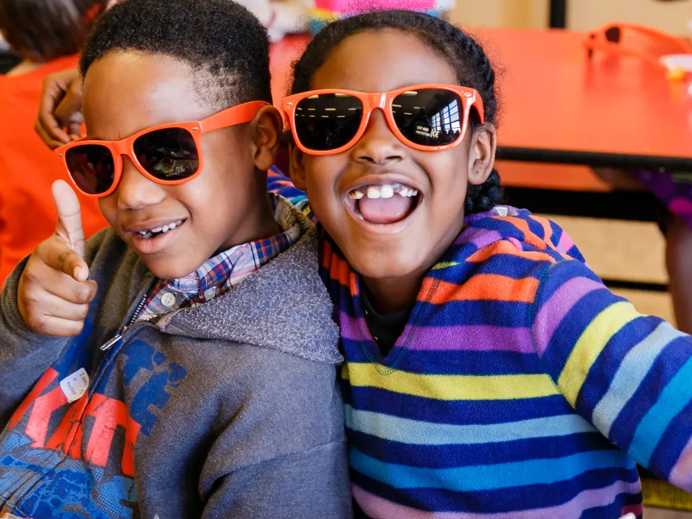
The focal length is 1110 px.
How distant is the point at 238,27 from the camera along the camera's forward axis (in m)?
1.24

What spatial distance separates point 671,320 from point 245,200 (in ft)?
6.90

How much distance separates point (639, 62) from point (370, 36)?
4.82ft

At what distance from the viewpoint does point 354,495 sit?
1206 mm

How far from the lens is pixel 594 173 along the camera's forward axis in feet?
8.96

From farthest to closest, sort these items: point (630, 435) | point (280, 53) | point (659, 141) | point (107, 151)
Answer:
point (280, 53) → point (659, 141) → point (107, 151) → point (630, 435)

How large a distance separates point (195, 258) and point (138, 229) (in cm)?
7

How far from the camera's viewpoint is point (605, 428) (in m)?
1.00

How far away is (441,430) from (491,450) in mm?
52

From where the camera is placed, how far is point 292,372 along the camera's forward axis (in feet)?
3.66

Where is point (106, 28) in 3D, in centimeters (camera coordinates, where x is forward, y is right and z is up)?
(122, -27, 26)

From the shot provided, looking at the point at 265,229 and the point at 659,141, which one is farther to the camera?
the point at 659,141

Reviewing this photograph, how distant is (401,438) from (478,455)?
81 millimetres

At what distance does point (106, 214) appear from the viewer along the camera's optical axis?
1227mm

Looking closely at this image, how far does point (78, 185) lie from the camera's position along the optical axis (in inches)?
48.1

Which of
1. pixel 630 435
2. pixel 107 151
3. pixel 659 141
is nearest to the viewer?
pixel 630 435

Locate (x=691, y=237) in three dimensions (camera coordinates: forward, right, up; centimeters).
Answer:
(252, 78, 5)

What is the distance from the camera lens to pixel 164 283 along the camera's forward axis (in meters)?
1.29

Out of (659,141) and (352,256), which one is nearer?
(352,256)

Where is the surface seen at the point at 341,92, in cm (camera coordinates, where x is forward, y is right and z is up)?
(109, 0, 17)

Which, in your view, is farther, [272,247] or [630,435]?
[272,247]

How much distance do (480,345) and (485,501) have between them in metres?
0.16

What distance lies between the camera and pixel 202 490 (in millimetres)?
1125
